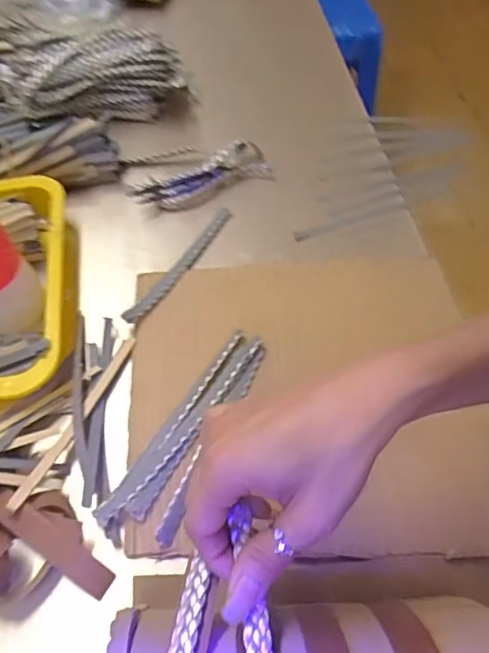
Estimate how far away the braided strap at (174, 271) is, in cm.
53.1
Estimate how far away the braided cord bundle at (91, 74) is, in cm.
64.8
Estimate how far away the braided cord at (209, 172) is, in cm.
59.5
